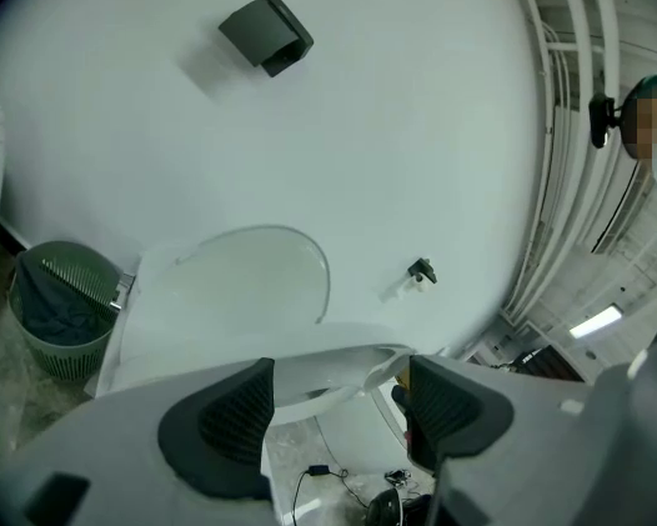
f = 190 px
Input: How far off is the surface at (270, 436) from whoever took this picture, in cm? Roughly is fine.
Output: 71
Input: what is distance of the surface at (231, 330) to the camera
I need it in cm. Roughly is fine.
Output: 30
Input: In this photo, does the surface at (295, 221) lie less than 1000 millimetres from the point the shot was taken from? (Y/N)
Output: Y.
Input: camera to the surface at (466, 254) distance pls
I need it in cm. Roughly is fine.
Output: 114
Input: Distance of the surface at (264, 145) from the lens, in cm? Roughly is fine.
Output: 45
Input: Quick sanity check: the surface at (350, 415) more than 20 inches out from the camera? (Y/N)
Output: Y.
